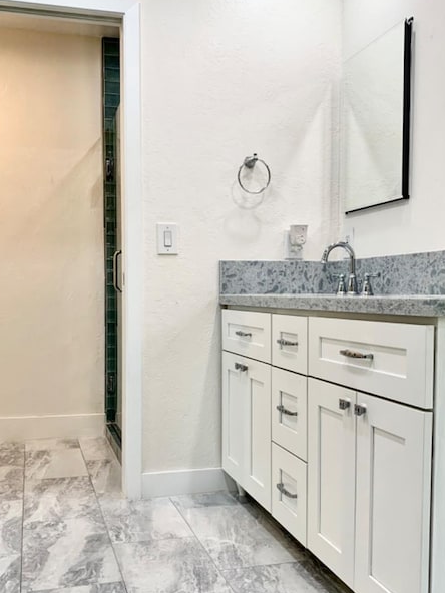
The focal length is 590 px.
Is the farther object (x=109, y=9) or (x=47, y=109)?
(x=47, y=109)

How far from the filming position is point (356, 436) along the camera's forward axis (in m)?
1.46

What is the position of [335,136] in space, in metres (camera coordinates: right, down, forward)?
(0.50, -0.71, 2.72)

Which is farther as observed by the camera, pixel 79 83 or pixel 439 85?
pixel 79 83

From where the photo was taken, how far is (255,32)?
2625 millimetres

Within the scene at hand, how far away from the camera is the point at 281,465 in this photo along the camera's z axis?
192 cm

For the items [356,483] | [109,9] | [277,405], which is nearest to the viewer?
[356,483]

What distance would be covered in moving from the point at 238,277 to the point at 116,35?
1929mm

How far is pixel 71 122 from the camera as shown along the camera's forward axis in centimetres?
362

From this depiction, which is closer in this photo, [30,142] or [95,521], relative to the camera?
[95,521]

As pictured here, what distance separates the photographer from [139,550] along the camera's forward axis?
190 centimetres

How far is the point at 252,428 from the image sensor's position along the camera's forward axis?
2.20m

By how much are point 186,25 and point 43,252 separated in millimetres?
1641

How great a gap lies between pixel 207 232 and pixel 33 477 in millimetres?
1402

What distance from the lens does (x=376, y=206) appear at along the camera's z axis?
242 cm

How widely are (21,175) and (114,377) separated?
4.35 feet

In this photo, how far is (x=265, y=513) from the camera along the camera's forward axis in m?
2.26

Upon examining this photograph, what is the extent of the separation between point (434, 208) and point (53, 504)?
183 cm

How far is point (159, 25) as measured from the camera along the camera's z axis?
8.19 ft

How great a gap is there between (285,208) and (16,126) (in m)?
1.85

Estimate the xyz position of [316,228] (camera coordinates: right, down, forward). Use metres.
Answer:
(0.42, -0.30, 2.70)

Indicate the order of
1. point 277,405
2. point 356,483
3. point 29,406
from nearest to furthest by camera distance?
point 356,483 → point 277,405 → point 29,406

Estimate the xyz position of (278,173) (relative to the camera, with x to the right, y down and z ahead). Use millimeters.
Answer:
(241, -533, 2651)
